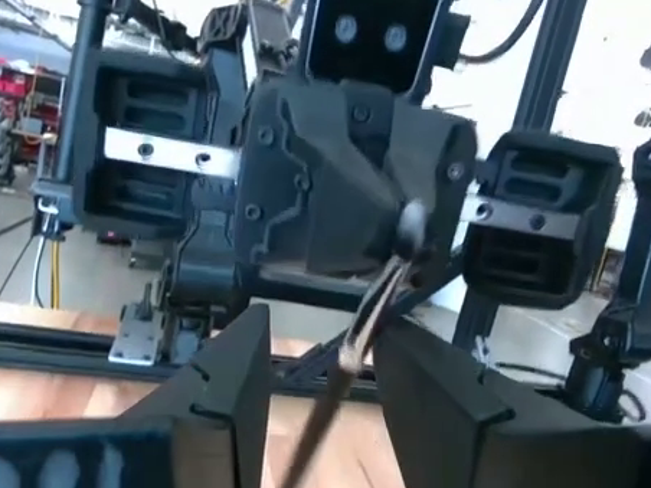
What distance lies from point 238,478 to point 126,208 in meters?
0.124

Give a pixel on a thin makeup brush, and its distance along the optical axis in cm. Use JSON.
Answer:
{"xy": [375, 303], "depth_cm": 10.2}

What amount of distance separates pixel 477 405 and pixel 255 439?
40mm

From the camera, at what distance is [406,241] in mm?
95

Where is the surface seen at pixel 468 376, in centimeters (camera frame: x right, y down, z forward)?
(2.2, 2.0, 7.4)

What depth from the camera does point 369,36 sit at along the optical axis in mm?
171

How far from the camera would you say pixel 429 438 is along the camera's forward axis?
7.6cm

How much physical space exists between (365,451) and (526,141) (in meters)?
0.399

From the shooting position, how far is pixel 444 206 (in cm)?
15.3

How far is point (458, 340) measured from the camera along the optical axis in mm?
613

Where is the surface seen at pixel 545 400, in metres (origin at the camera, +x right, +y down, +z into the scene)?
(0.031, 0.022, 0.068)

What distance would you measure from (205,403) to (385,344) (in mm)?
45

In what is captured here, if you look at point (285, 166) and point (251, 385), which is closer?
point (251, 385)

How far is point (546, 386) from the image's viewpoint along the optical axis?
0.729 meters

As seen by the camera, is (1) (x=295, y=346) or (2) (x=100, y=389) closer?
(2) (x=100, y=389)

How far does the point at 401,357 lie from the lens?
0.086 m

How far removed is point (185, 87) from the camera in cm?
15.7

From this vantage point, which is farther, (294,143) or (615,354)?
(615,354)
